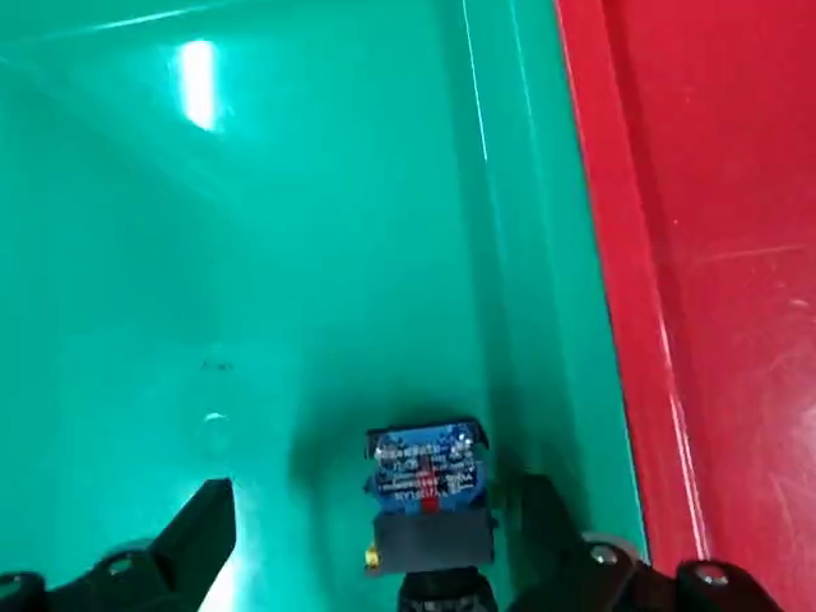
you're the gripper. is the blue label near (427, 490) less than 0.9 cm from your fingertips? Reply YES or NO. NO.
